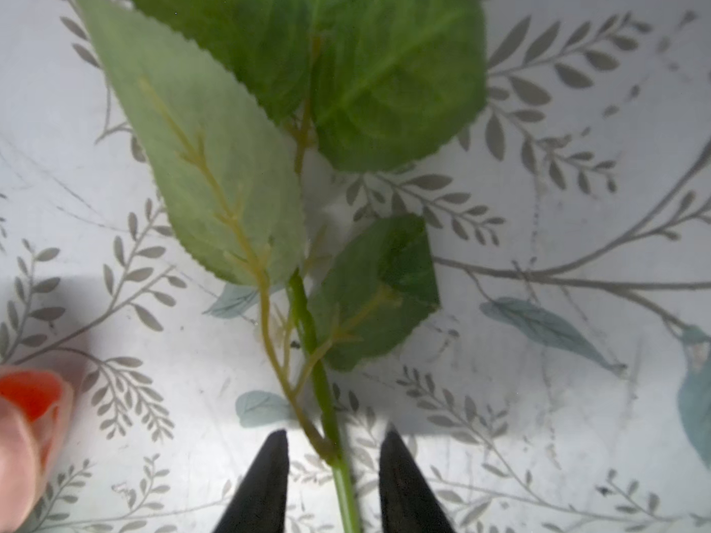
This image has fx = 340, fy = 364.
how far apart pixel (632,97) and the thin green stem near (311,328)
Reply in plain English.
Roughly 9.9 centimetres in a straight line.

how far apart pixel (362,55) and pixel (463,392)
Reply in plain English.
Roughly 8.7 centimetres in a straight line.

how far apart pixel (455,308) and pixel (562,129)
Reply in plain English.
Roughly 5.1 centimetres in a straight line.

